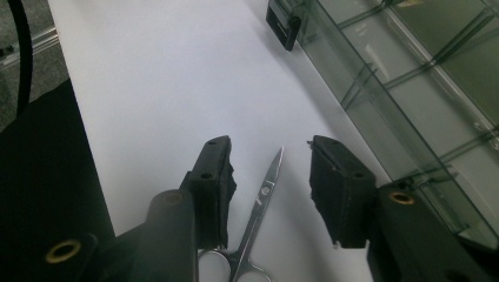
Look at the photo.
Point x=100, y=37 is 0.0 cm above the tabletop.
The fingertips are 2.8 cm off the tabletop.
